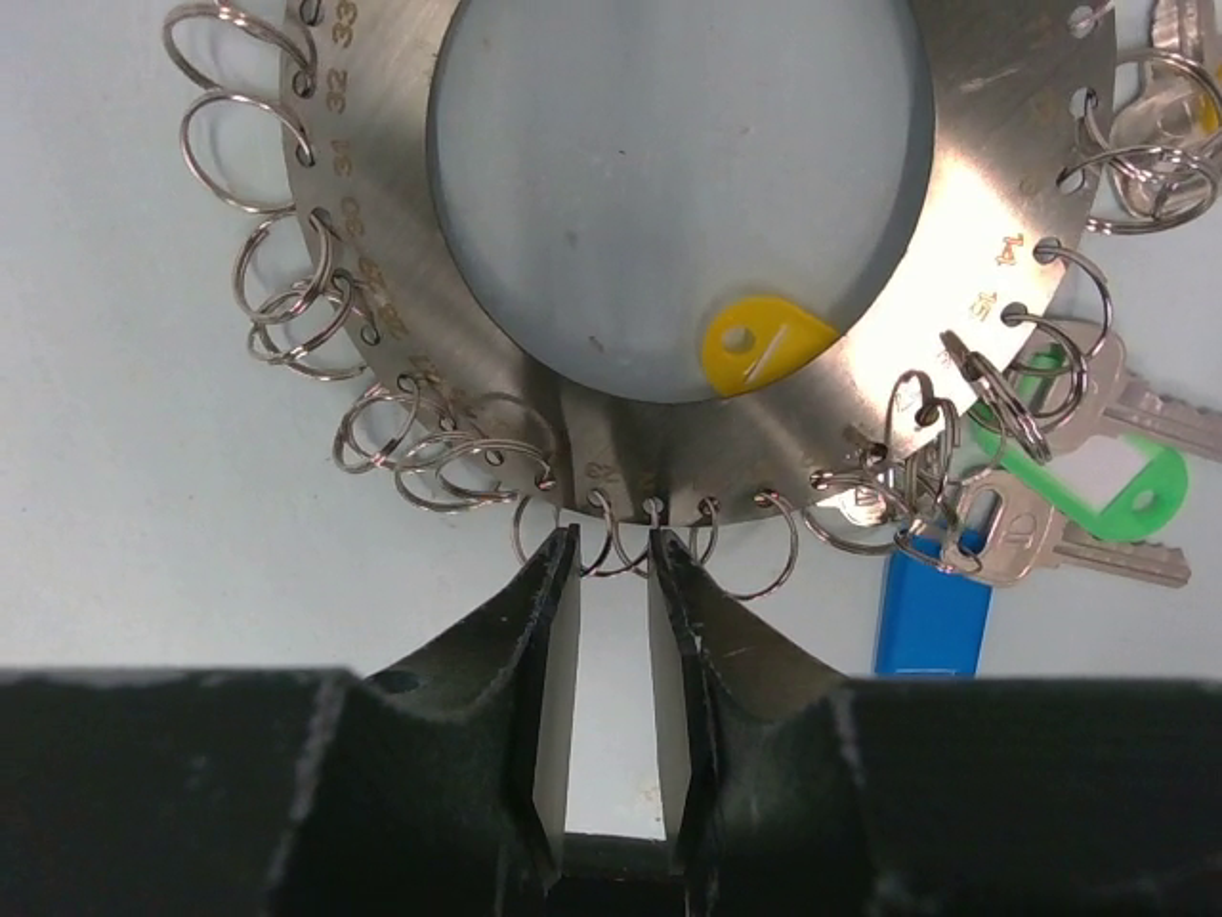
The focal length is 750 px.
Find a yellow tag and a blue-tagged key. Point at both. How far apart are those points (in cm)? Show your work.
Yellow tag: pixel (760, 339), depth: about 14.3 cm
Blue-tagged key: pixel (936, 612), depth: about 16.4 cm
Gap in the image plane: about 7.1 cm
Depth gap = 16.4 - 14.3 = 2.1 cm
Distance = sqrt(gap in the image plane^2 + depth gap^2) = sqrt(7.1^2 + 2.1^2) = 7.4 cm
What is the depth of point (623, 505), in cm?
15.8
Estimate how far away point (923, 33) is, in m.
0.12
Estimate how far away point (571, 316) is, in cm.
14.6
